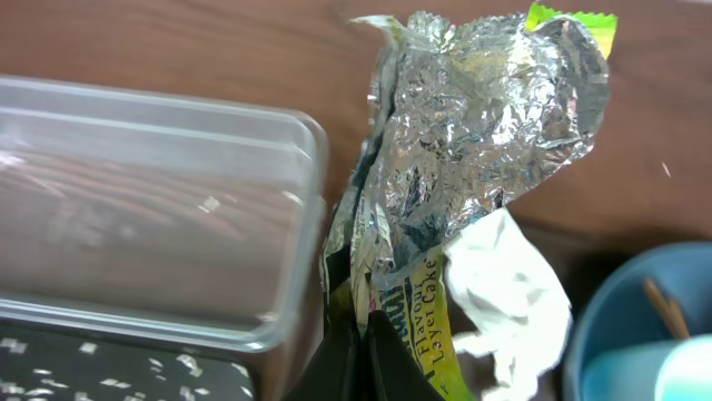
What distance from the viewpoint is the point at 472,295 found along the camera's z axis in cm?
25.3

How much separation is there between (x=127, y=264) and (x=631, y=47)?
0.50 metres

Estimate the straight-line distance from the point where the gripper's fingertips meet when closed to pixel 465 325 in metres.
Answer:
0.19

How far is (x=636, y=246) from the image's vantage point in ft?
0.94

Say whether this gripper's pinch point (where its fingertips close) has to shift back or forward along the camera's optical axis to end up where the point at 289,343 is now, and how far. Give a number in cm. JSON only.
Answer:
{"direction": "forward", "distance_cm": 16.1}

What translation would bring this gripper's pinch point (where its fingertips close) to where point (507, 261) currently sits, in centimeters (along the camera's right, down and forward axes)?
(10.2, 0.7, 15.0)

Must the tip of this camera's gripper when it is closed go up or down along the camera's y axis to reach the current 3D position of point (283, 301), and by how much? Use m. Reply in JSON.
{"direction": "down", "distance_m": 0.040}

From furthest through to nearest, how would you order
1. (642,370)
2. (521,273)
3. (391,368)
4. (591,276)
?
(591,276), (521,273), (642,370), (391,368)

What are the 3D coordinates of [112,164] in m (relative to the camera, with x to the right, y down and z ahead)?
(-0.211, -0.032, 0.307)

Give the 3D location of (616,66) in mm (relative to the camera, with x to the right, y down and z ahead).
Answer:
(254, -133, 351)

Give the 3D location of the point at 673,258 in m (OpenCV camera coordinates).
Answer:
(0.211, 0.039, 0.239)

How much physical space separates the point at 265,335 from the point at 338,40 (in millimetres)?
294

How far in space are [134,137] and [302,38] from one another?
18.2cm

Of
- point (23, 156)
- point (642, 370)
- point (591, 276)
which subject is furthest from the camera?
point (23, 156)

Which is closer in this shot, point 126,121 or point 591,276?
point 126,121

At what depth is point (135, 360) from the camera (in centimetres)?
25.1

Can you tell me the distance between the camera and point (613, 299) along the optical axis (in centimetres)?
24.3

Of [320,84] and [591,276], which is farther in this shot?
[320,84]

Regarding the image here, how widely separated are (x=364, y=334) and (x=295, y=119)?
6.21 inches

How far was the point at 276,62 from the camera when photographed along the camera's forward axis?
352 millimetres

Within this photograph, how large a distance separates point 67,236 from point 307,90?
0.23 m

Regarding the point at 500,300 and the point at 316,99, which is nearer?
the point at 500,300

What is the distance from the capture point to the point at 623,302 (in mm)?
252

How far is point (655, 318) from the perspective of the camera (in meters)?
0.26

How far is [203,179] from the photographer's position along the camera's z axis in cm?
30.3

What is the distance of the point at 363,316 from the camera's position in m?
0.08

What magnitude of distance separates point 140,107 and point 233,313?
155 millimetres
